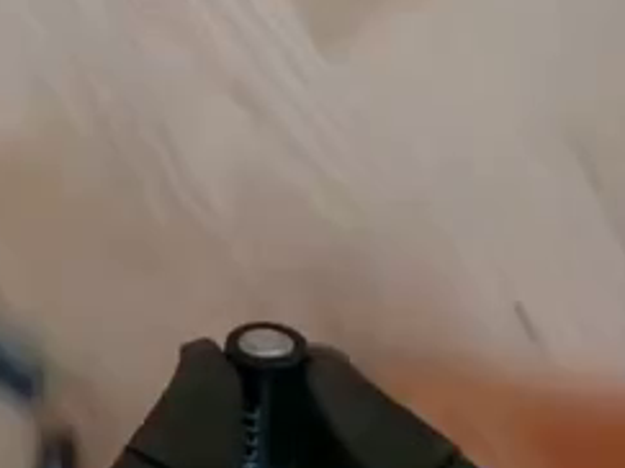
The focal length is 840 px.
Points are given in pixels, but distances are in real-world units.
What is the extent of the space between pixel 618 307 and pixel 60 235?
15.4cm

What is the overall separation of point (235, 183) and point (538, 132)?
0.083 metres

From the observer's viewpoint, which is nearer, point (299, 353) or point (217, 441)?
point (217, 441)

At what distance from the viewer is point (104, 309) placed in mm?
206

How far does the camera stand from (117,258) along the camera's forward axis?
206 millimetres

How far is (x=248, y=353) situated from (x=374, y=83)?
13.2 centimetres

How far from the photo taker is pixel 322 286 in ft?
0.725

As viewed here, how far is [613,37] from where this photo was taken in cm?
23.6

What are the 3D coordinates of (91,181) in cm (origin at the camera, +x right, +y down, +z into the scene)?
(-5.5, -1.3, 20.2)

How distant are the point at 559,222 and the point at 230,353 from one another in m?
0.157

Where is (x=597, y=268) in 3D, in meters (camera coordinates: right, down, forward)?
(0.077, 0.010, 0.242)

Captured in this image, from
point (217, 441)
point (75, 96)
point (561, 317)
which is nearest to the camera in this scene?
point (217, 441)

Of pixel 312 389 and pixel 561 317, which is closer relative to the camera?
pixel 312 389

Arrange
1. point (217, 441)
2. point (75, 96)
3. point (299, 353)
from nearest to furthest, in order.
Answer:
point (217, 441) → point (299, 353) → point (75, 96)

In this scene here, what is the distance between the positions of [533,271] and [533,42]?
0.200ft

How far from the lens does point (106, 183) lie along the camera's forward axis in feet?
0.666

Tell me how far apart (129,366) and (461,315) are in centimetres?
9.0

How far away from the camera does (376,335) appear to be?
0.226 meters

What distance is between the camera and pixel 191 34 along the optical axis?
205 millimetres

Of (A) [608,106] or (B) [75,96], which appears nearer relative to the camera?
(B) [75,96]

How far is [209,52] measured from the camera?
20.7cm

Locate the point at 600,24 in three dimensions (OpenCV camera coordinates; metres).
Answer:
(0.075, -0.056, 0.234)

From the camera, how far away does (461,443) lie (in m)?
0.236
